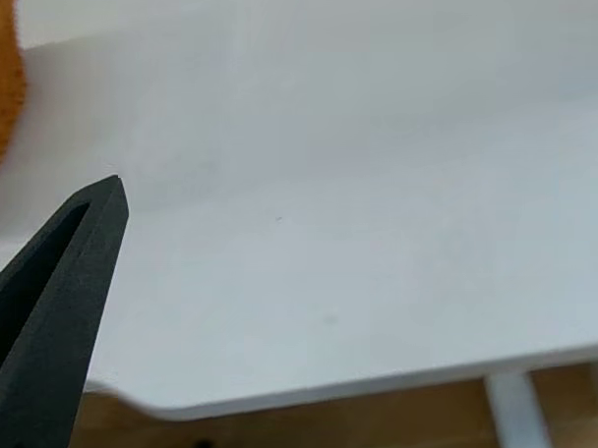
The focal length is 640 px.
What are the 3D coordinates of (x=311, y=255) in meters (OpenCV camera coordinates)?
(0.007, 0.018, 0.356)

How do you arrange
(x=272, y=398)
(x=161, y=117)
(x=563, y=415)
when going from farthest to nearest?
(x=563, y=415), (x=161, y=117), (x=272, y=398)

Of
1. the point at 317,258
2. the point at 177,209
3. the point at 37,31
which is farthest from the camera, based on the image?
the point at 37,31

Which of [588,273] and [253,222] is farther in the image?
[253,222]

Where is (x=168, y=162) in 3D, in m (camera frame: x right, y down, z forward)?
(-0.088, -0.041, 0.429)

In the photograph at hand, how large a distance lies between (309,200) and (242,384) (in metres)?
0.12

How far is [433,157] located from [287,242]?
0.10 metres

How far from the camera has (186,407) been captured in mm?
314

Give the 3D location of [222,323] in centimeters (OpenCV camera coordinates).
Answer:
(-4.0, 5.3, 33.9)

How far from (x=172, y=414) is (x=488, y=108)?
0.26m

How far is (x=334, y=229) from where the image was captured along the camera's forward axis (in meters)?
0.36

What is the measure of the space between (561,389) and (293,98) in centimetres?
68.7

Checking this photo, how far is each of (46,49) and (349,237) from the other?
0.35 m

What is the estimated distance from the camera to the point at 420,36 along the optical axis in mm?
460

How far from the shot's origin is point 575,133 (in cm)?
37.5

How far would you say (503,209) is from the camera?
13.79 inches

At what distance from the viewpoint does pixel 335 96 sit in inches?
17.22

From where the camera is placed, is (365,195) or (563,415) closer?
(365,195)

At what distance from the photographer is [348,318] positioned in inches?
12.84

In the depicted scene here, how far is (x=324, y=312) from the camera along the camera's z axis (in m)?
0.33

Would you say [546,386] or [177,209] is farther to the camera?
[546,386]

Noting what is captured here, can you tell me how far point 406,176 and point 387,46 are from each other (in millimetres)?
129

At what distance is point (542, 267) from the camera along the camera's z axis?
323mm
